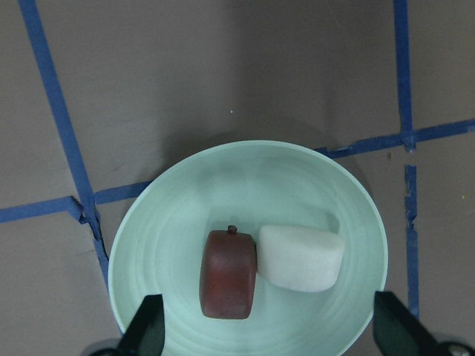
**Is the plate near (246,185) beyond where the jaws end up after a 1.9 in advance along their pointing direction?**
yes

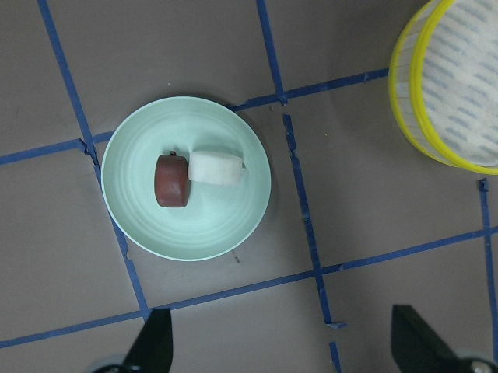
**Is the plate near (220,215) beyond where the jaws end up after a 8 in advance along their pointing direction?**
yes

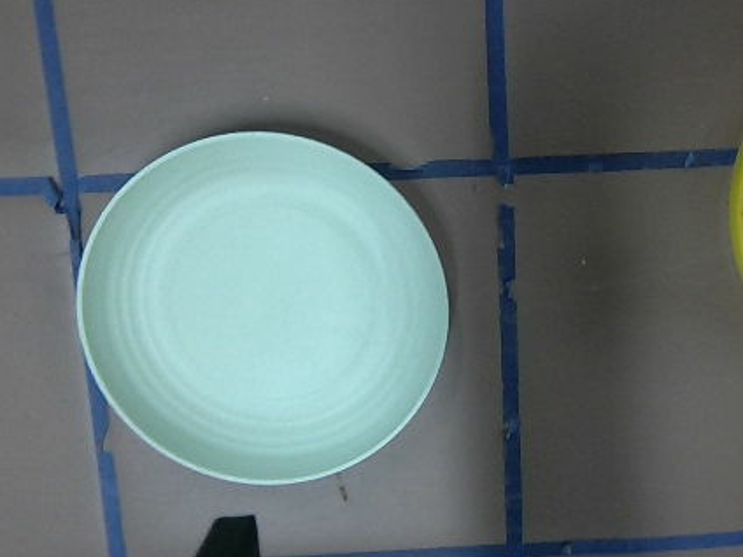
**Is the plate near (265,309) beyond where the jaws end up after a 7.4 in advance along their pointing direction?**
yes

